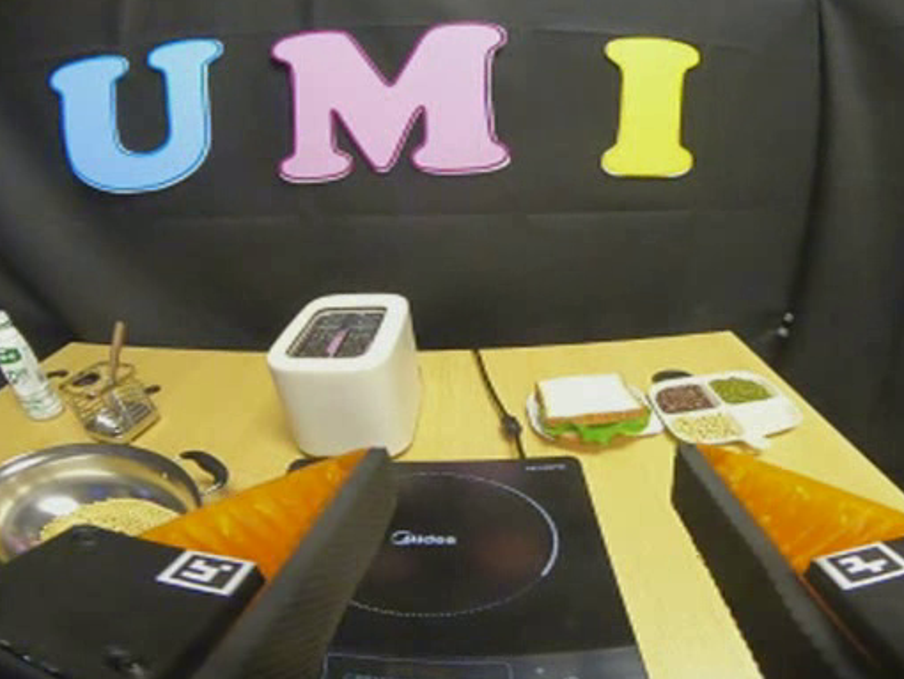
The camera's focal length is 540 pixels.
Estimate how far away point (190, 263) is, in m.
0.76
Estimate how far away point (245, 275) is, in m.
0.79
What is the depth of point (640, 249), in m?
0.87
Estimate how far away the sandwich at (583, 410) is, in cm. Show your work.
Real size ≈ 11.1 cm
Endpoints: (540, 414), (648, 406)
Apparent size = √((648 − 540)² + (414 − 406)²) = 108 px
Distance = focal length × real size / apparent size = 540 × 11.1 / 108 = 55.5 cm
